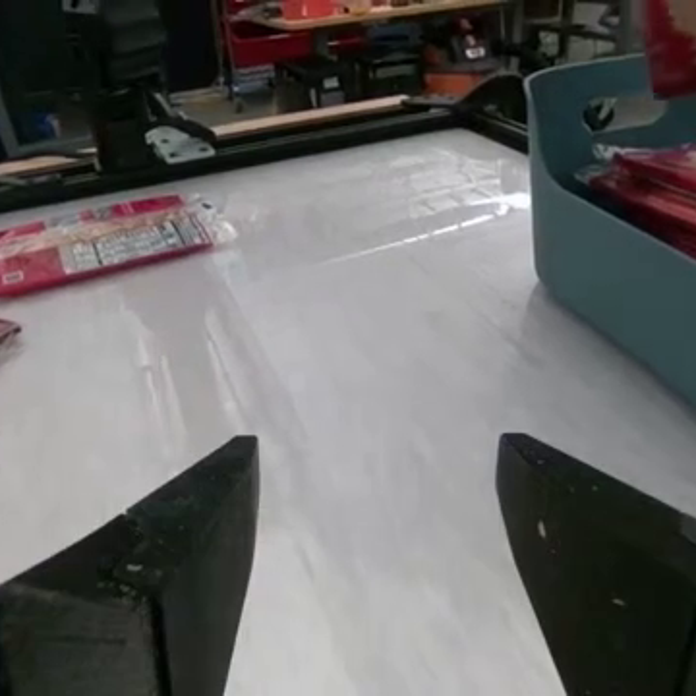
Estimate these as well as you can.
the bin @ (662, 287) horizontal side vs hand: Right.
